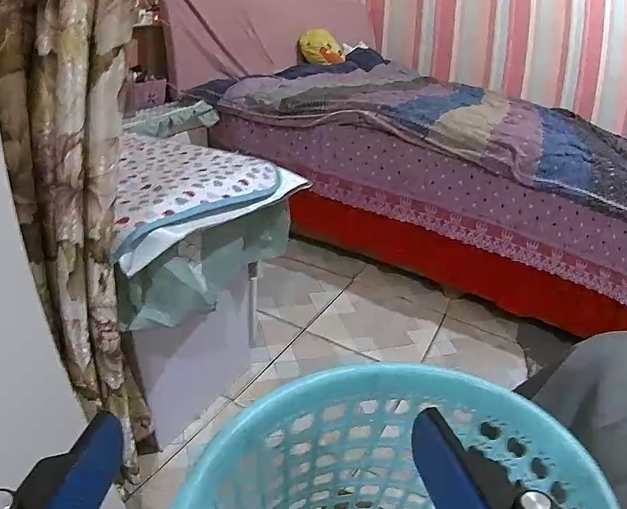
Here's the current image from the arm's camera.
What depth would a depth sensor at the camera report for the surface at x=275, y=143? Answer: about 134.7 centimetres
What depth would a depth sensor at the camera report for the surface at x=95, y=108? Answer: about 34.6 centimetres
What depth would a depth sensor at the camera report for the surface at x=312, y=476? Answer: about 28.4 centimetres
What depth would a depth sensor at the camera report for the surface at x=147, y=338? Answer: about 61.4 centimetres
What depth would a depth sensor at the camera report for the surface at x=146, y=326? Answer: about 52.9 centimetres
What depth would a depth sensor at the camera report for the surface at x=117, y=358? Answer: about 47.4 centimetres
I'd like to know the distance between the surface at x=95, y=108 and the surface at x=117, y=358. Answer: about 29.7 centimetres
Could you work out the distance between the surface at x=429, y=377 and the surface at x=275, y=143? Answer: about 117.7 centimetres
